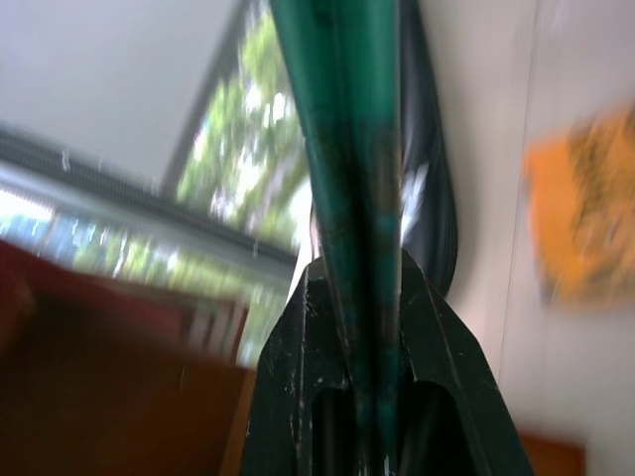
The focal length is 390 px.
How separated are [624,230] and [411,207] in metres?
0.177

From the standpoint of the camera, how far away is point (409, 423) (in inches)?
2.41

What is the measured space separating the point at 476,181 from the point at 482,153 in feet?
0.098

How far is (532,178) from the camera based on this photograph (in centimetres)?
32.9

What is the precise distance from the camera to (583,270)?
0.274m

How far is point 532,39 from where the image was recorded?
0.376 meters

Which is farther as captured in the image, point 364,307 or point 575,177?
point 575,177

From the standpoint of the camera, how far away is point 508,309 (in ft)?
1.032

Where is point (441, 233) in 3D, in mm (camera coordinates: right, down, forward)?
(119, -6, 377)

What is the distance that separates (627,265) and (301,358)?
282 millimetres

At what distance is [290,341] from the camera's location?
0.215ft

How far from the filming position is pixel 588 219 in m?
0.281

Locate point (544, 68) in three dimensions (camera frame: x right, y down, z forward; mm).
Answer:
(208, -157, 355)

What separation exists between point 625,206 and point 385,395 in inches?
11.33

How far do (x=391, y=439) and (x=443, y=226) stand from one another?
1.104 feet

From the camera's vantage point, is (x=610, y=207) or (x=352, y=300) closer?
(x=352, y=300)

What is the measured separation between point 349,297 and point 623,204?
29.3 cm

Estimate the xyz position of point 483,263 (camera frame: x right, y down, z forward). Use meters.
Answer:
(0.147, 0.021, 0.346)

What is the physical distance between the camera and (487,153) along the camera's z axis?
14.70 inches

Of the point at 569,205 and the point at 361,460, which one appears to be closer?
the point at 361,460

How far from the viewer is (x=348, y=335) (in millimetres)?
60
